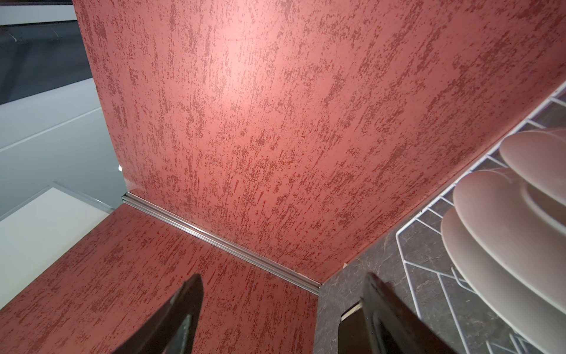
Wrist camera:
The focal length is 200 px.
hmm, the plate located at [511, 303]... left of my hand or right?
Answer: right
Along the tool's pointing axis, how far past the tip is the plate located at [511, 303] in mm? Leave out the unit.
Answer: 33
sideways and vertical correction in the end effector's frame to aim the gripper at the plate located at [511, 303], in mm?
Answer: right: 185, then down: 70
